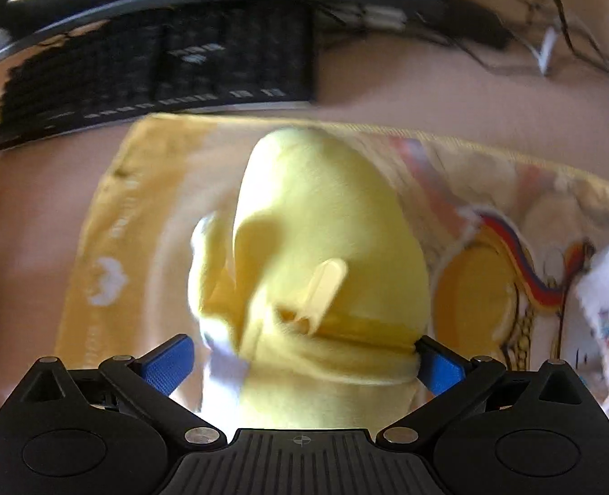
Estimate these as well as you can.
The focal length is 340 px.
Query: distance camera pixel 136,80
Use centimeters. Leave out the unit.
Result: 26.2
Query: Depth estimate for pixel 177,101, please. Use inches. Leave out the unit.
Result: 10.3
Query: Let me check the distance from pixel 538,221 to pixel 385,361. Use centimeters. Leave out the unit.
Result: 21.0
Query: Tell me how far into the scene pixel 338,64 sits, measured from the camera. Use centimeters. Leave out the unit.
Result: 29.2
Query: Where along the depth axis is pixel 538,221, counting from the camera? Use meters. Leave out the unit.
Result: 0.226
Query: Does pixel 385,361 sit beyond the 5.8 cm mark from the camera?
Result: Yes
